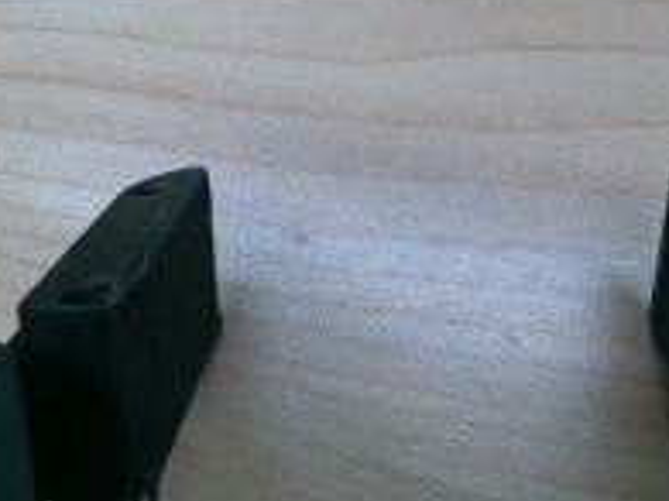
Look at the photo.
**Which is further off, the surface at (128,461) or the surface at (526,423)? Reply in plain English.**
Comparing the surface at (526,423) and the surface at (128,461), the more distant object is the surface at (526,423).

**Give the depth of the surface at (656,101) relative to the camera. Reply in plain English.**
The camera sees the surface at (656,101) at a depth of 0.121 metres.

**Would you say the surface at (104,471) is behind the surface at (361,403), depth-wise, from the camera's view? Write 1 for yes and 0 for no.**
0

**distance camera the surface at (409,114)
Reply in plain English.**
From the look of it, the surface at (409,114) is 0.121 metres from the camera.

**Find the depth of the surface at (636,149). Reply in plain English.**
Looking through the camera, the surface at (636,149) is about 0.117 metres away.

**Length of the straight line joining the surface at (361,403) and the surface at (409,114)? Reply in plain English.**
The direct distance between the surface at (361,403) and the surface at (409,114) works out to 0.048 metres.

**I'm wondering how far the surface at (128,461) is from the surface at (656,101). Reply in plain English.**
As the crow flies, the surface at (656,101) to the surface at (128,461) is 0.099 metres.

**need distance the surface at (636,149) to the surface at (526,423)
Reply in plain English.**
The Euclidean distance from the surface at (636,149) to the surface at (526,423) measures 0.049 metres.

